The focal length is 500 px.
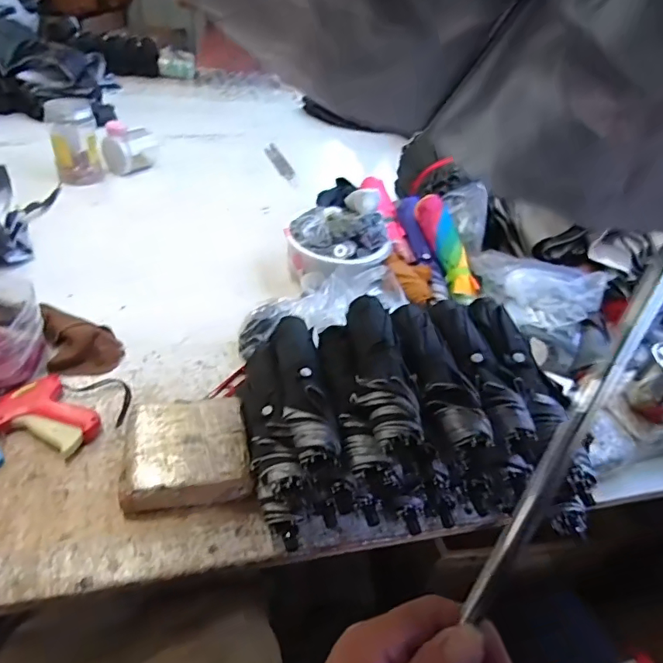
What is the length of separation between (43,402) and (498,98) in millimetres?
625

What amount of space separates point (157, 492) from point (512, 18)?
1.855 ft

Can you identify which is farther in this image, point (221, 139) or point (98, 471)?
point (221, 139)

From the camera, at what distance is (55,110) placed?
1.035 metres

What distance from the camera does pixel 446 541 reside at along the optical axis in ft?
3.388

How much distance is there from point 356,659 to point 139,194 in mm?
1134

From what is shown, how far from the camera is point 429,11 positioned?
1.417 feet

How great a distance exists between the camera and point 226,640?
739mm

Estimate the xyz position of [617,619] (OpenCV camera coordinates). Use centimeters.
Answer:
(64.5, 65.3, 112.5)

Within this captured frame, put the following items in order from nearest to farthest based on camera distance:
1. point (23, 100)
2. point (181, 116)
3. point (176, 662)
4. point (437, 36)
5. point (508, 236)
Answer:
1. point (437, 36)
2. point (176, 662)
3. point (508, 236)
4. point (23, 100)
5. point (181, 116)

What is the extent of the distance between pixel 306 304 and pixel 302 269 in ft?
0.515

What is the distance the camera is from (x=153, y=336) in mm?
763

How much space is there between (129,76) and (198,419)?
1724 millimetres

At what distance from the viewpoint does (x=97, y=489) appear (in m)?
0.544

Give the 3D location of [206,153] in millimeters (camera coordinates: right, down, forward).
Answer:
(-340, -480, 1351)

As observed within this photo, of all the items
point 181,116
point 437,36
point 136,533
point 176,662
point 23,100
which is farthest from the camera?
point 181,116

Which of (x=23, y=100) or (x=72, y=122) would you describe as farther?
(x=23, y=100)

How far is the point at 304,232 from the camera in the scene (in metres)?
0.885

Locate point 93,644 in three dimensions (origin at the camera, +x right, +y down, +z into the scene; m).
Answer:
(-0.339, 0.446, 0.667)

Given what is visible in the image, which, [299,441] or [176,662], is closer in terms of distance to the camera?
[299,441]

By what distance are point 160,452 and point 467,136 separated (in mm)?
493

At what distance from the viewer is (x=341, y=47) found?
0.465 meters

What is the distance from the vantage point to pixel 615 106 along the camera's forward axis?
0.460 meters
